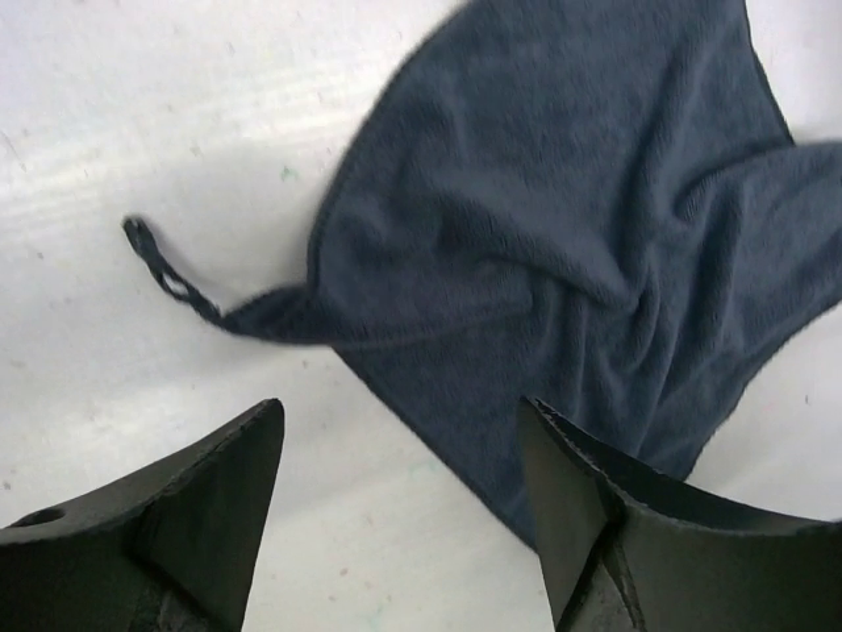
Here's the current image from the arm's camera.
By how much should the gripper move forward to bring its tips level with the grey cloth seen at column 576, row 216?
111 millimetres.
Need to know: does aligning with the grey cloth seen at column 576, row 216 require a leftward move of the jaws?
No.
